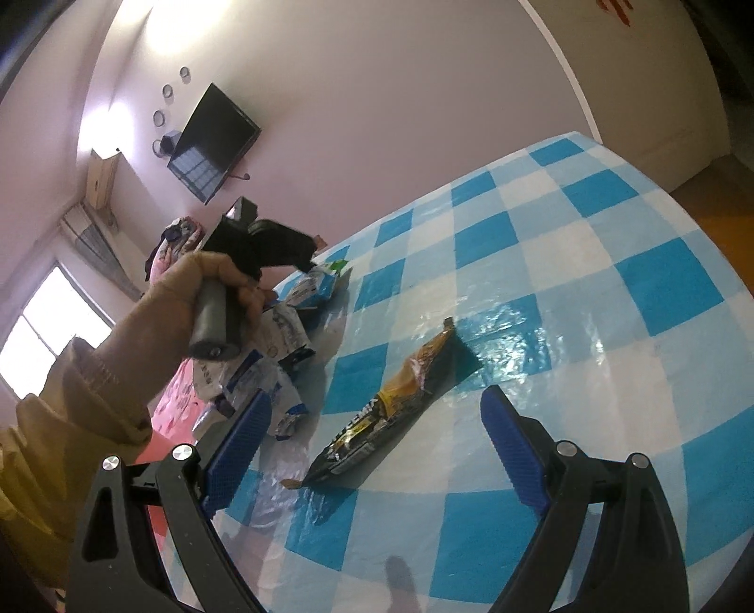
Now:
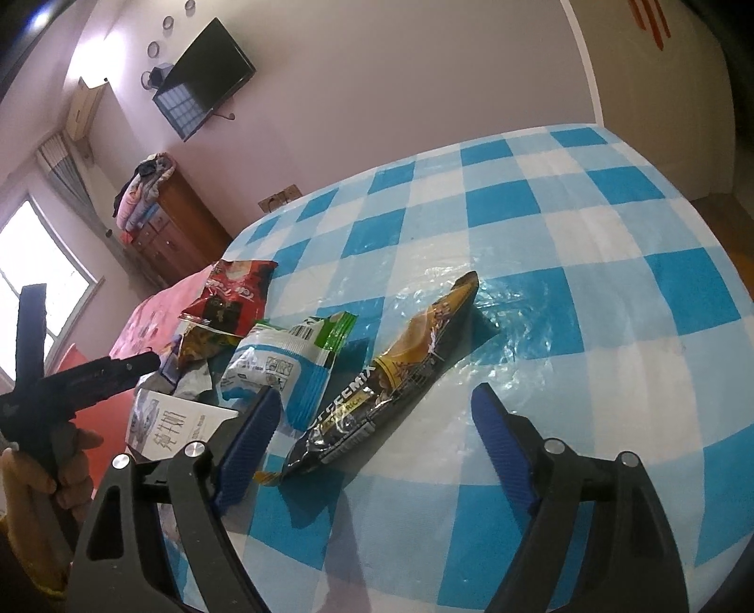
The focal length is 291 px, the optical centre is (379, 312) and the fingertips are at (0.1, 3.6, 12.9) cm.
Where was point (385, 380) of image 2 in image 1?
[383, 410]
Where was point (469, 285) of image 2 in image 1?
[446, 327]
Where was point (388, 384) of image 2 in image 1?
[385, 413]
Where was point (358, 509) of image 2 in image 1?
[362, 517]
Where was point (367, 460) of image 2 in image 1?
[368, 475]
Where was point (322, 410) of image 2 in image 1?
[336, 434]
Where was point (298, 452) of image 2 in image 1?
[316, 465]
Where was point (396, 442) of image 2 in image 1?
[392, 460]
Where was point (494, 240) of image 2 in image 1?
[478, 277]
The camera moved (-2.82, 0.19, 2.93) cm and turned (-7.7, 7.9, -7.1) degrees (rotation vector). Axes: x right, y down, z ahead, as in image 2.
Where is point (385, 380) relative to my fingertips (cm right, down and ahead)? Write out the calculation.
In image 1: (383, 410)
Lens distortion: small
Corrected for the turn = (383, 410) rotated by (7.7, -7.9, 7.1) degrees = (334, 366)
Shift in x = 334 − 385 = -51 px
Pixels from centre = 334 − 379 = -45 px
Depth = (focal length × move right − pixels from centre × move ahead) ÷ shift = (291 × (-2.82) − (-45) × 2.93) ÷ (-51) = (-820.62 − (-131.85)) ÷ (-51) = -688.77 ÷ (-51) = 13.5 cm
Right of the camera = (x − centre x) × depth ÷ focal length = (385 − 379) × 13.5 ÷ 291 = 0.3 cm
Down from the camera = (y − centre y) × depth ÷ focal length = (380 − 312) × 13.5 ÷ 291 = 3.2 cm
Offset = (right, down, depth) − fingertips = (0.3, 3.2, 13.5) − (0.1, 3.6, 12.9) = (0.2, -0.4, 0.6) cm
If I closed now, would that point be between the fingertips? maybe
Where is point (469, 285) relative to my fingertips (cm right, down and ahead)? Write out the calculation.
In image 1: (446, 327)
Lens distortion: small
Corrected for the turn = (446, 327) rotated by (7.7, -7.9, 7.1) degrees = (405, 294)
Shift in x = 405 − 469 = -64 px
Pixels from centre = 405 − 379 = 26 px
Depth = (focal length × move right − pixels from centre × move ahead) ÷ shift = (291 × (-2.82) − 26 × 2.93) ÷ (-64) = (-820.62 − 76.18) ÷ (-64) = -896.8 ÷ (-64) = 14.0 cm
Right of the camera ≈ 4.5 cm
Down from the camera ≈ -1.3 cm
Offset = (right, down, depth) − fingertips = (4.5, -1.3, 14.0) − (0.1, 3.6, 12.9) = (4.4, -4.9, 1.1) cm
If I closed now, would that point be between the fingertips? no
